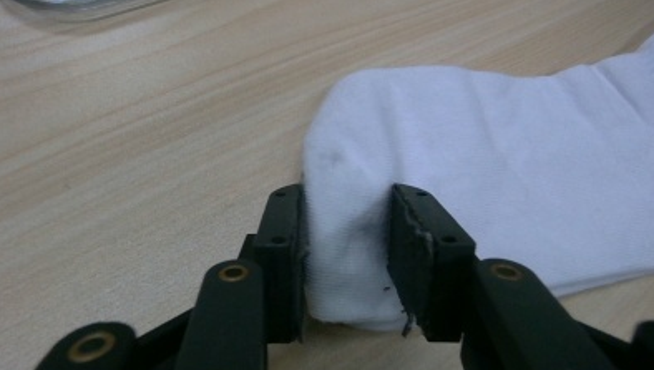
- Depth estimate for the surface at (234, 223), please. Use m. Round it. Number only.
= 0.11
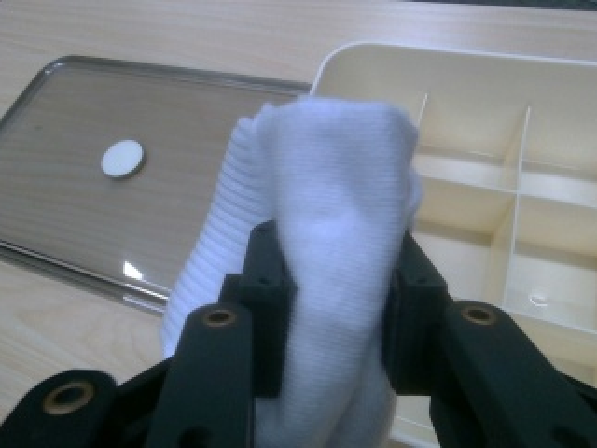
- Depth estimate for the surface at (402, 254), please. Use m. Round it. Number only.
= 0.09
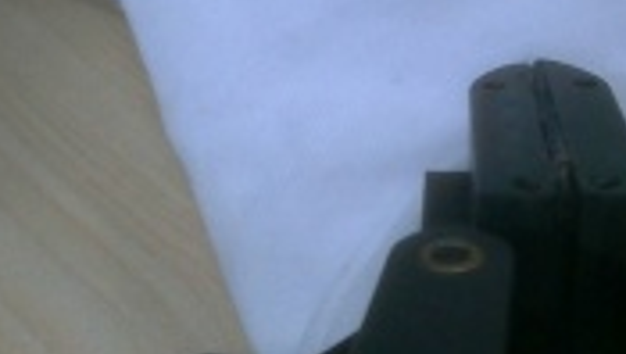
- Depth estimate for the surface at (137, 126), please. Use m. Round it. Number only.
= 0.16
